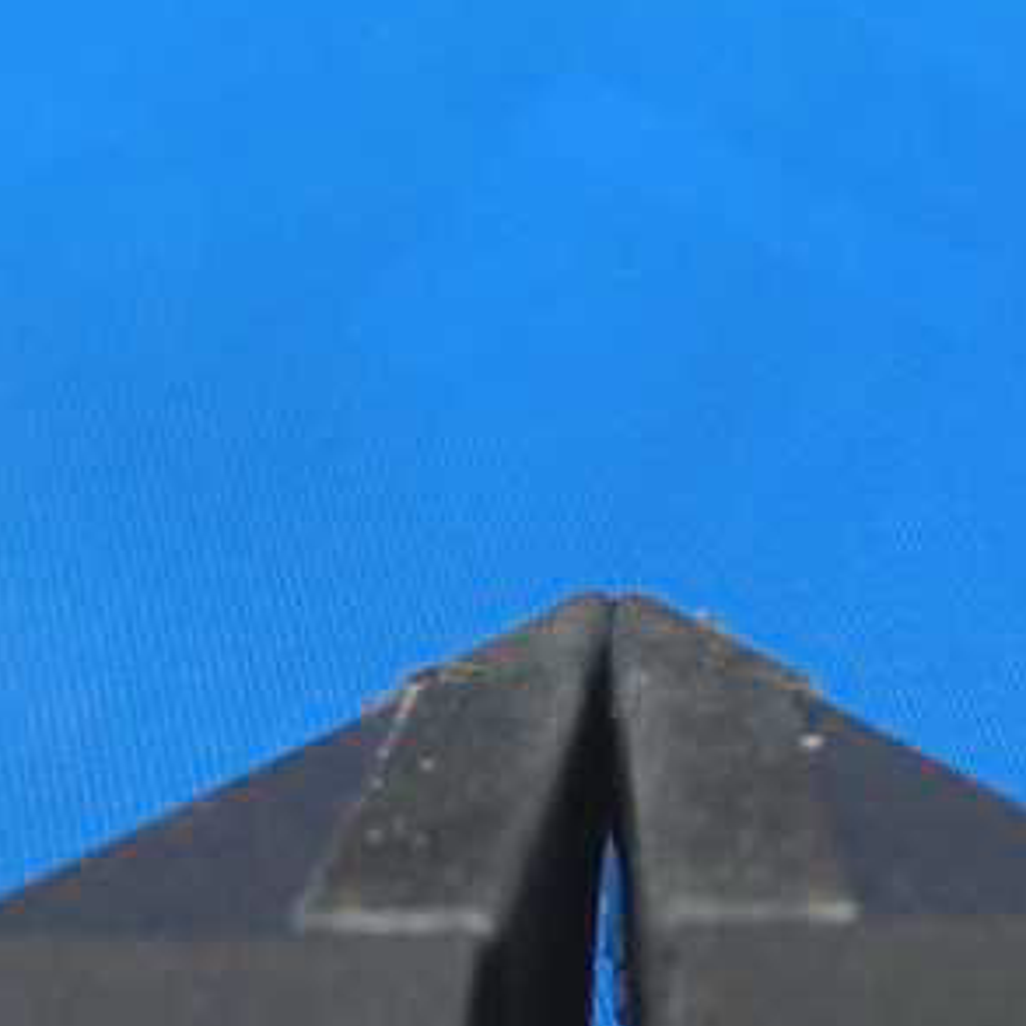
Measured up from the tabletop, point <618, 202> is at 0.0 centimeters.
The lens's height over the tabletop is 21.9 centimeters.
